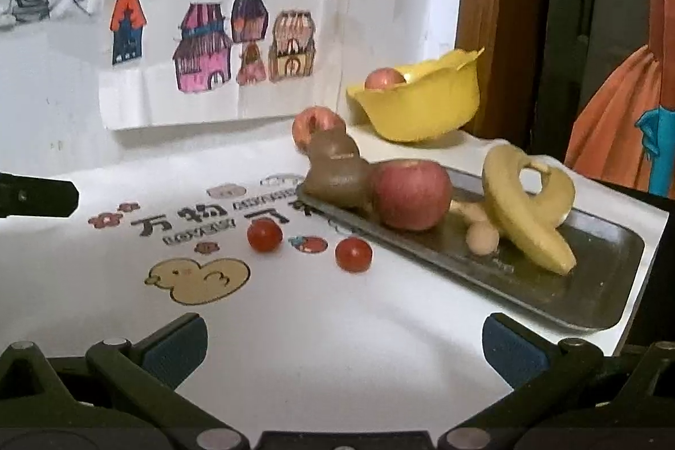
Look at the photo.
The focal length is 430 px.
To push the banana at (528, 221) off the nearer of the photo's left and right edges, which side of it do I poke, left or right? left
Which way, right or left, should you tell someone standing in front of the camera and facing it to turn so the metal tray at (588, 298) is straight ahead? left
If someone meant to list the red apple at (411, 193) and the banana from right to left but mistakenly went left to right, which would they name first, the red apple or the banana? the red apple
